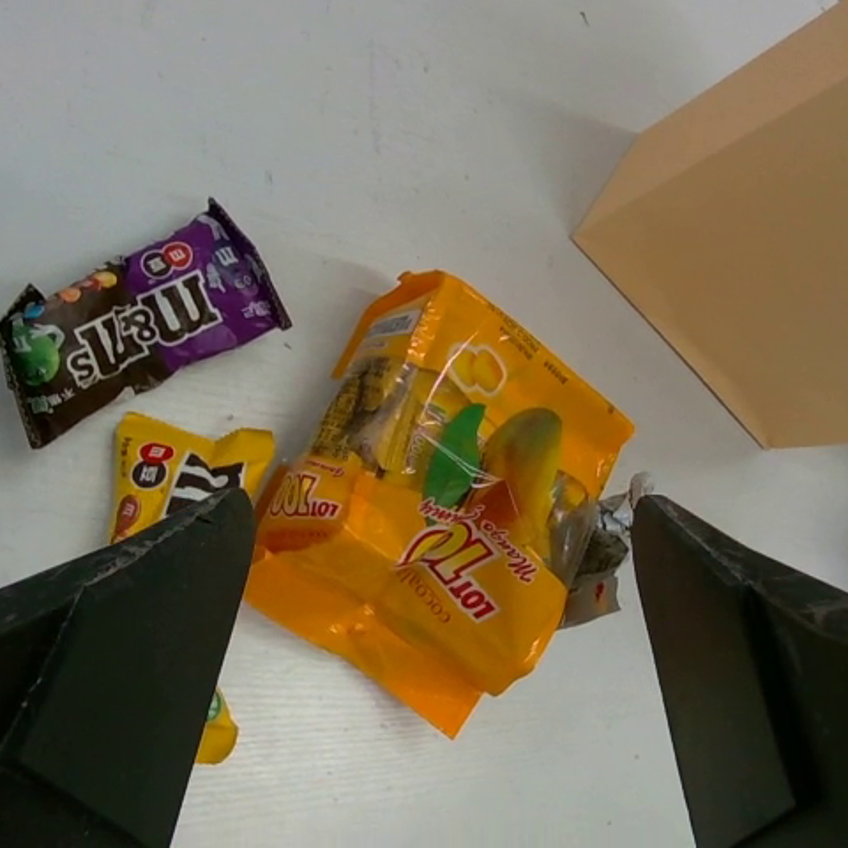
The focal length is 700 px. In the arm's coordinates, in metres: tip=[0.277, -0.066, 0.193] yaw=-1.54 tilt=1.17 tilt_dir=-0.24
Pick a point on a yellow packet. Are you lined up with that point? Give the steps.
Yellow packet: at (424, 534)
Going straight down, the gripper lands at: (232, 541)
Offset right in the image ≈ 0.056 m
Offset up in the image ≈ 0.002 m
Image right, in the arm's axes = (cos(yaw), sin(yaw)) = (cos(-1.54), sin(-1.54)) = (0.031, -1.000)
Image up, in the arm's axes = (-sin(yaw), cos(yaw)) = (1.000, 0.031)
Move = offset right × image right + offset up × image up = 0.056 × (0.031, -1.000) + 0.002 × (1.000, 0.031) = (0.004, -0.056) m
Goal = tip + move = (0.277, -0.066) + (0.004, -0.056) = (0.281, -0.122) m
Length of the move = √(0.004² + (-0.056)²) = 0.056 m
Lined up (within 0.02 m)? 0.056 ≥ 0.02, so no
